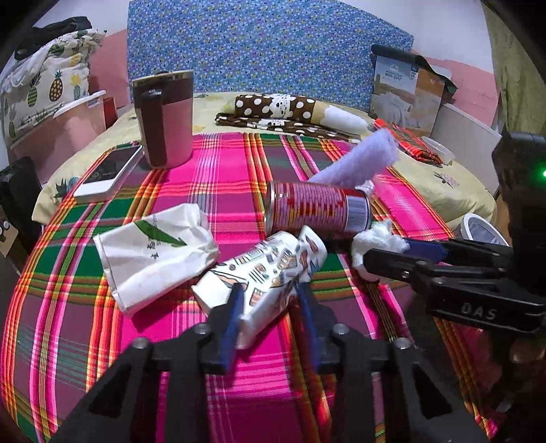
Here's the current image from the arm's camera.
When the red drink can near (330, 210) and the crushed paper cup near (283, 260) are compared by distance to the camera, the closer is the crushed paper cup.
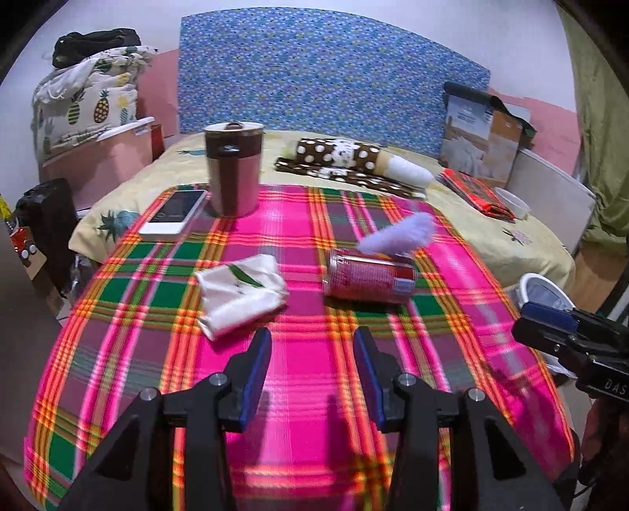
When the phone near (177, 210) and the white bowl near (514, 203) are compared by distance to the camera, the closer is the phone.
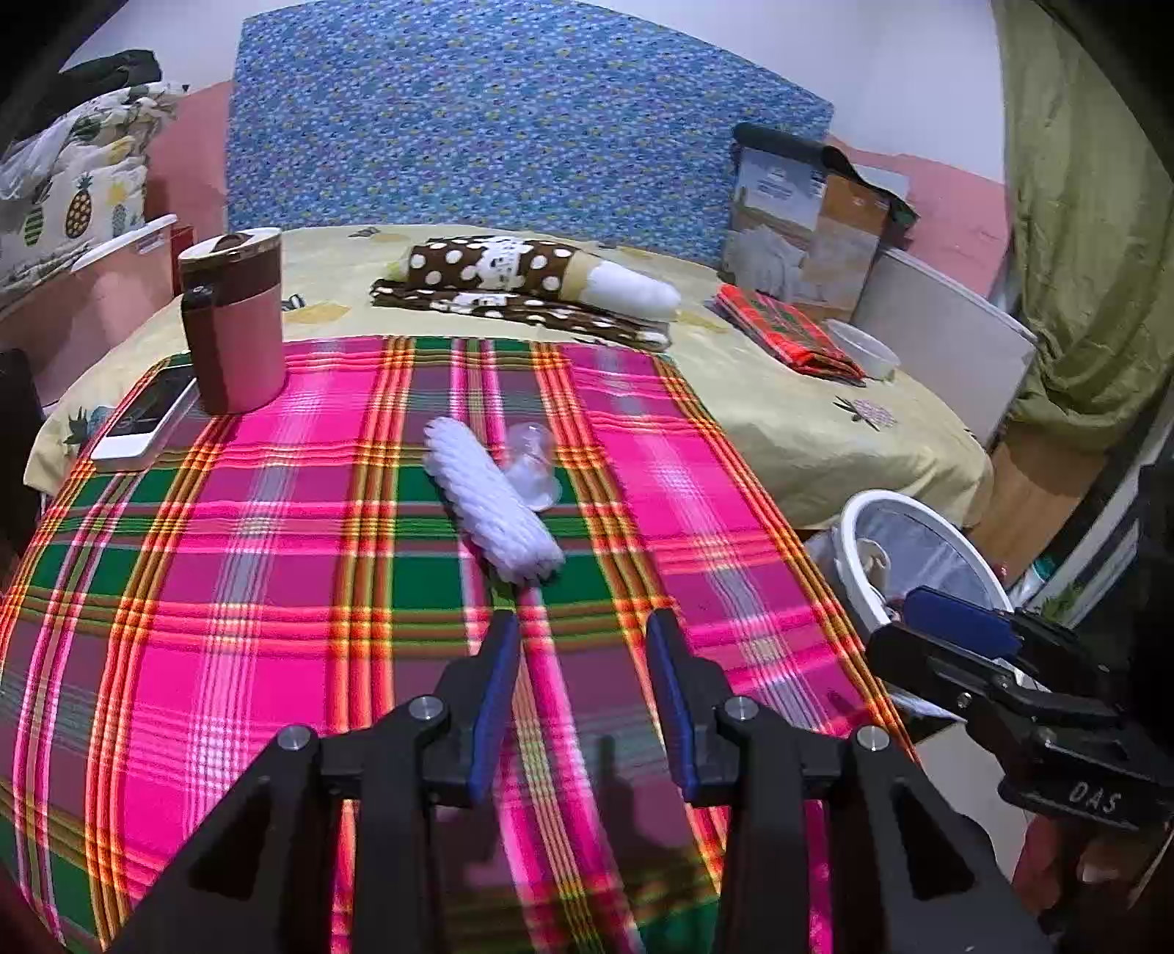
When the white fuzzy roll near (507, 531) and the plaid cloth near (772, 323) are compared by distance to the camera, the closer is the white fuzzy roll.
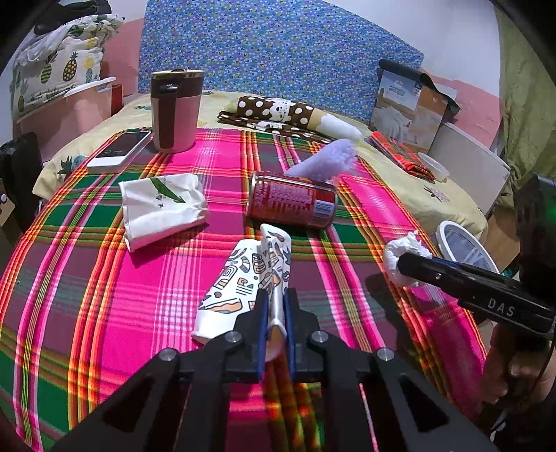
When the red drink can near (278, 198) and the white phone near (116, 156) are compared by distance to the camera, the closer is the red drink can.
